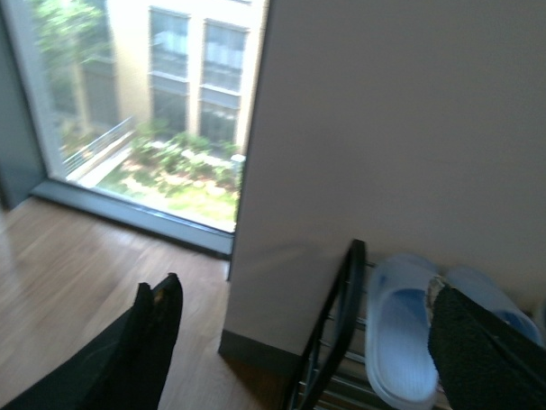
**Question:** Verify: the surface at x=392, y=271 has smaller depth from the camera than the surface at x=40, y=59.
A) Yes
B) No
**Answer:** A

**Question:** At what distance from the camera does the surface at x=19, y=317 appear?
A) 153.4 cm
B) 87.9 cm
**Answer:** B

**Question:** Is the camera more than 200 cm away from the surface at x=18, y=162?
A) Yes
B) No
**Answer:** B

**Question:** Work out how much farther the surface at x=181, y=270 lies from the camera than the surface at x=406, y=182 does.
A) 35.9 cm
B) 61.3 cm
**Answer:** B

